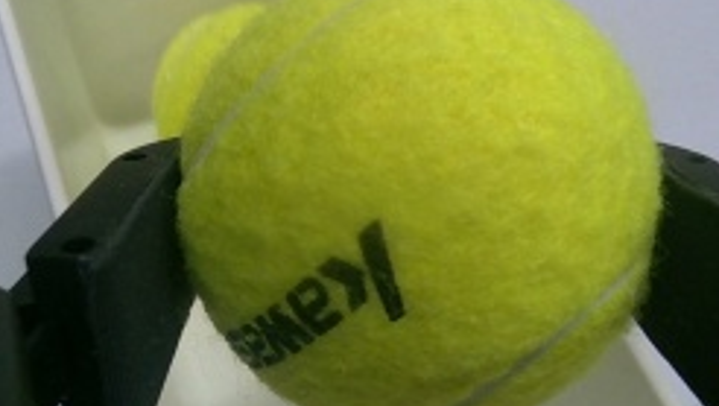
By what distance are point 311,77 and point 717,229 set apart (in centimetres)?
5.8

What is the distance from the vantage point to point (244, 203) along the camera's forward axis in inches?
3.26

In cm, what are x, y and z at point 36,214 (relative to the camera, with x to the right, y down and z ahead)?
(-11.4, 0.4, 22.3)

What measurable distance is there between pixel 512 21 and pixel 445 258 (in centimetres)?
3.0

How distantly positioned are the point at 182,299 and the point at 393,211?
0.04 metres

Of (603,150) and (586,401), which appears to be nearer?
(603,150)

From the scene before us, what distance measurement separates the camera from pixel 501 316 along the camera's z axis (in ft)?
0.26

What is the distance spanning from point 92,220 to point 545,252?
0.06 meters

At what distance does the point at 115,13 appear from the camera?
0.676ft

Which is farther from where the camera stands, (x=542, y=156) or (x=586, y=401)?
(x=586, y=401)

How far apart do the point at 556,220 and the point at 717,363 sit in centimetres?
3.3

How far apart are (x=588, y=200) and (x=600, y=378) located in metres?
0.07

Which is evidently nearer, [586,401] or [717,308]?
[717,308]

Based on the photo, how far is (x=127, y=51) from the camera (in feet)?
0.71

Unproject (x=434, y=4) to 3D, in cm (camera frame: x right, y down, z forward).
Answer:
(0.9, -2.4, 7.8)

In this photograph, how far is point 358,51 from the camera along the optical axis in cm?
7.6

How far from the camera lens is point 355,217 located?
0.251 ft

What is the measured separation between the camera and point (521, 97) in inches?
2.96

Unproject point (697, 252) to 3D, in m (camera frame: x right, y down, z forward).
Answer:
(0.048, 0.007, 0.088)

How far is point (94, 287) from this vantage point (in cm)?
7.3

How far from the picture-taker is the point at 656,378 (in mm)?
116
